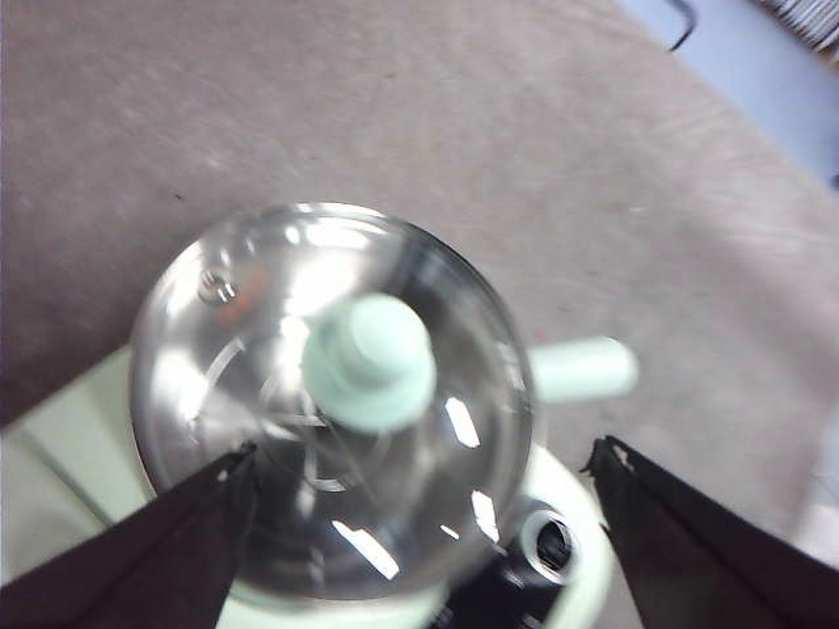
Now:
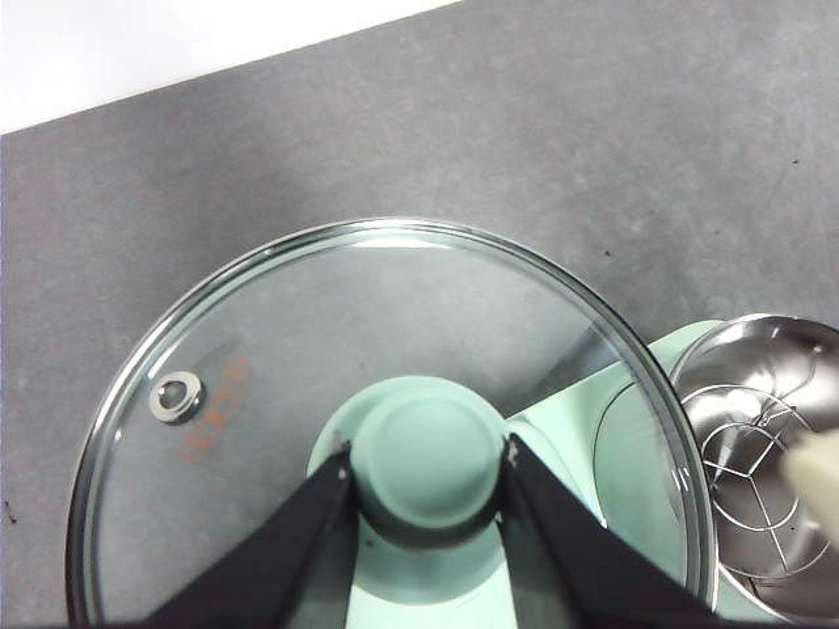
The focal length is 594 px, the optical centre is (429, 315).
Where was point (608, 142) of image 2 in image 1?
[169, 68]
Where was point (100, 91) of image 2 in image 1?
out of view
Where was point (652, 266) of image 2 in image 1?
[241, 205]
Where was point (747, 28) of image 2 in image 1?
out of view
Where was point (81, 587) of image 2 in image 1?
moved
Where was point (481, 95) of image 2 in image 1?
out of view
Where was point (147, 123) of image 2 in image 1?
out of view
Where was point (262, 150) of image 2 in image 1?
out of view
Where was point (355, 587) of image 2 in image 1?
moved
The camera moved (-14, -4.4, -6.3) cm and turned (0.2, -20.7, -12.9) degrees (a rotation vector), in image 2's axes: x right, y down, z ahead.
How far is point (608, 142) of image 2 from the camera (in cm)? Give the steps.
Match in image 1: (169, 68)
Lens distortion: small
Corrected for the turn = (169, 68) rotated by (-0.2, 20.7, 12.9) degrees = (453, 62)
Disparity in x = 453 - 608 = -155 px
Pixels from centre = 453 - 429 = 24 px
Depth = (focal length · move right - pixels from centre · move ahead) / disparity = (594 · (-14) - 24 · (-6.3)) / (-155) = (-8316 - (-151.2)) / (-155) = -8164.8 / (-155) = 52.7 cm
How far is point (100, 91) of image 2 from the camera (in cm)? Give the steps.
Match in image 1: out of view, so can't triangulate
Depth by eye ≈ 47.1 cm
